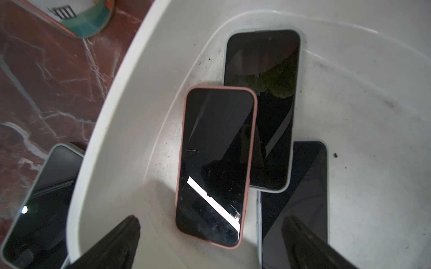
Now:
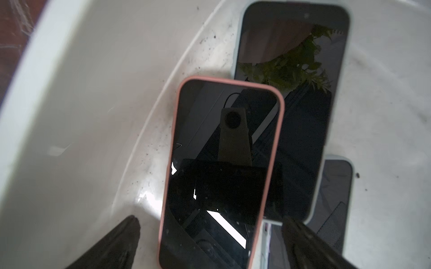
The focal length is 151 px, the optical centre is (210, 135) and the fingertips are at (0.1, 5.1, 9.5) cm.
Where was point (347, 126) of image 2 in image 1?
[320, 115]
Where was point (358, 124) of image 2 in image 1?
[330, 113]
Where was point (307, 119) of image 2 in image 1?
[277, 109]
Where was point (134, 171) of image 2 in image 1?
[157, 154]
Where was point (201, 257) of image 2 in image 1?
[206, 217]
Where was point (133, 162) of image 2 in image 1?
[157, 147]
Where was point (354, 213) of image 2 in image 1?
[336, 188]
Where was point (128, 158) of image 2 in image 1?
[153, 144]
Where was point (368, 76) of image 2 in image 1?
[332, 74]
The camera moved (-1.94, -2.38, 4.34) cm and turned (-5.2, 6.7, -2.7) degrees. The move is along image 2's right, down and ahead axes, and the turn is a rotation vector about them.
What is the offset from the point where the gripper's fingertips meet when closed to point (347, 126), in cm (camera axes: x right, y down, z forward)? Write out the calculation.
In image 1: (320, 115)
Lens distortion: small
Corrected for the turn = (320, 115) rotated by (5.2, -6.7, 2.7) degrees = (297, 107)
Shift in x = 297 − 347 = -50 px
Pixels from centre = 297 − 210 = 87 px
Depth = (focal length × move right − pixels from centre × move ahead) / shift = (151 × (-1.94) − 87 × 4.34) / (-50) = (-292.94 − 377.58) / (-50) = -670.52 / (-50) = 13.4 cm
Right of the camera = (x − centre x) × depth / focal length = (347 − 210) × 13.4 / 151 = 12.2 cm
Down from the camera = (y − centre y) × depth / focal length = (126 − 135) × 13.4 / 151 = -0.8 cm
From the fingertips = (right, down, depth) − fingertips = (12.2, -0.8, 13.4) − (0.1, 5.1, 9.5) = (12.1, -5.9, 3.9) cm
Between the fingers? no
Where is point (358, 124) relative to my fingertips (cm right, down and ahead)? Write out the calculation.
In image 1: (330, 113)
Lens distortion: small
Corrected for the turn = (330, 113) rotated by (5.2, -6.7, 2.7) degrees = (306, 106)
Shift in x = 306 − 358 = -52 px
Pixels from centre = 306 − 210 = 96 px
Depth = (focal length × move right − pixels from centre × move ahead) / shift = (151 × (-1.94) − 96 × 4.34) / (-52) = (-292.94 − 416.64) / (-52) = -709.58 / (-52) = 13.6 cm
Right of the camera = (x − centre x) × depth / focal length = (358 − 210) × 13.6 / 151 = 13.3 cm
Down from the camera = (y − centre y) × depth / focal length = (124 − 135) × 13.6 / 151 = -1.0 cm
From the fingertips = (right, down, depth) − fingertips = (13.3, -1.0, 13.6) − (0.1, 5.1, 9.5) = (13.2, -6.1, 4.1) cm
Between the fingers? no
